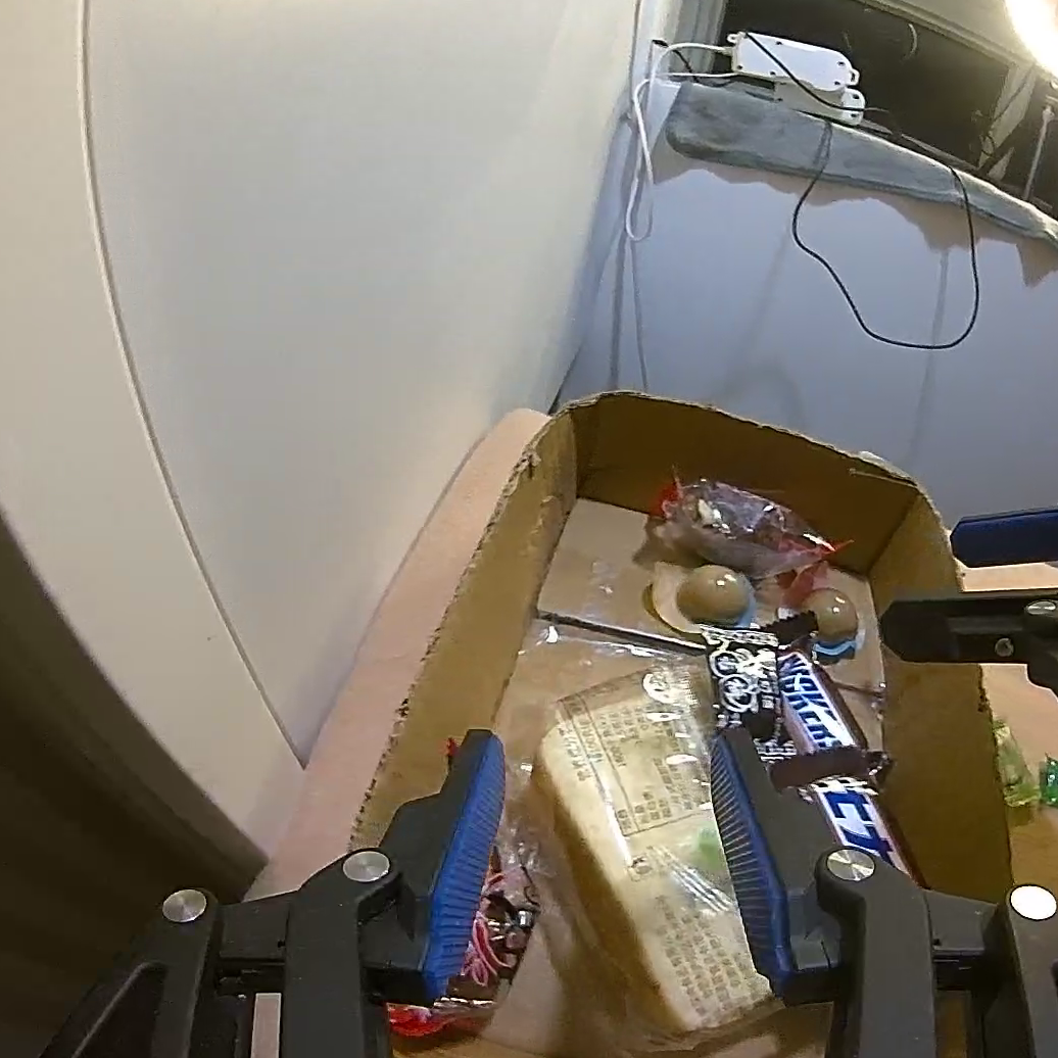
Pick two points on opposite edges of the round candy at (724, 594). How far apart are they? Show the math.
Actual size ≈ 3.1 cm
Opposite edges: (676, 594), (752, 594)
Size in the image = 752 − 676 = 76 px
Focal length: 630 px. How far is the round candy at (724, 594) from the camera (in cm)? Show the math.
Depth = focal length × actual size ÷ size in the image = 630 × 3.1 ÷ 76 = 25.7 cm
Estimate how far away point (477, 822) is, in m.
0.09
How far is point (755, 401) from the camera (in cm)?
73.4
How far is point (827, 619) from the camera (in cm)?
25.0
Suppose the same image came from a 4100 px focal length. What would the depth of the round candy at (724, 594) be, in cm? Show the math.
Depth = focal length × actual size ÷ size in the image = 4100 × 3.1 ÷ 76 = 167.2 cm
